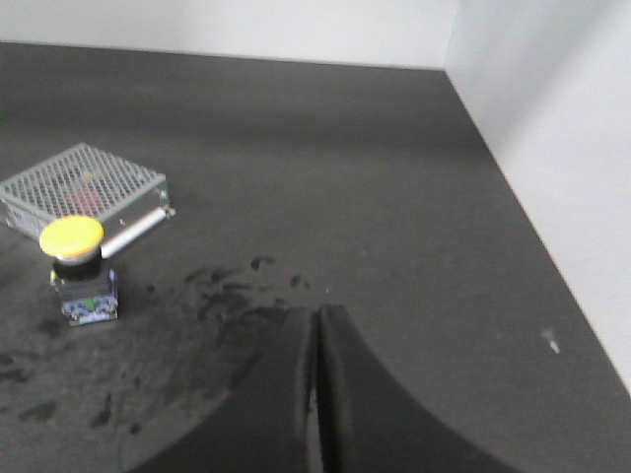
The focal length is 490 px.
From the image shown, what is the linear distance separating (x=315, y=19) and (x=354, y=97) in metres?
0.17

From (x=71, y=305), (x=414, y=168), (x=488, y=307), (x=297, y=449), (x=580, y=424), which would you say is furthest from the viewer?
(x=414, y=168)

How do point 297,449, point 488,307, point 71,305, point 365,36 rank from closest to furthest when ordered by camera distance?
point 297,449
point 71,305
point 488,307
point 365,36

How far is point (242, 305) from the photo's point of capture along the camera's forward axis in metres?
0.39

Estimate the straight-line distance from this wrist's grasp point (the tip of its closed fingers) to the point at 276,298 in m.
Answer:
0.28

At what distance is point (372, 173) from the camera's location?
21.86 inches

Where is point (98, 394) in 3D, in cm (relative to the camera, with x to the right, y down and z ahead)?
(-14.1, 11.3, 31.9)

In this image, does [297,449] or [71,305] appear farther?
[71,305]

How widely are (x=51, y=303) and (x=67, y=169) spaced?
0.444 ft

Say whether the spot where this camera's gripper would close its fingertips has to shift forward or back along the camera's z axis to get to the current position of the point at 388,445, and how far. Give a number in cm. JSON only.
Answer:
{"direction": "back", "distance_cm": 5.6}

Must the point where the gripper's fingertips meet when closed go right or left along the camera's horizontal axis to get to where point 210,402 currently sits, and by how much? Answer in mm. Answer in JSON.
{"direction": "left", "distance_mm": 69}

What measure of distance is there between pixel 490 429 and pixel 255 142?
40.6cm

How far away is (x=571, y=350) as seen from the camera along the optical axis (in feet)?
1.22

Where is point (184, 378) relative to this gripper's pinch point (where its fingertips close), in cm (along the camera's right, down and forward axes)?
(-8.9, 7.7, 21.1)

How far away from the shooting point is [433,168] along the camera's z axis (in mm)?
573

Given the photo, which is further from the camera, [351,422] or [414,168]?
[414,168]

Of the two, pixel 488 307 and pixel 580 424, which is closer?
pixel 580 424

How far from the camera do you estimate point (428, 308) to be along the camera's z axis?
395 mm

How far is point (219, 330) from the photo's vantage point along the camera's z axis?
1.198 ft

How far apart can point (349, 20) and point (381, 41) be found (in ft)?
0.21

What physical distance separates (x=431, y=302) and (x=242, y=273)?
15.9 centimetres

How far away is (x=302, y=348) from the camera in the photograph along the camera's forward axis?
0.310 ft

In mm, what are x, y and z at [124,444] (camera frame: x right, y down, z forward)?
(-114, 134, 294)

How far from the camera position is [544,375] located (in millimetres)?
352

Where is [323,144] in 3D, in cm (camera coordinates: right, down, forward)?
(1.0, -9.4, 60.4)

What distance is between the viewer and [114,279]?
0.40 m

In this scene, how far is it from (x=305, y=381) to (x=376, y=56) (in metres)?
0.81
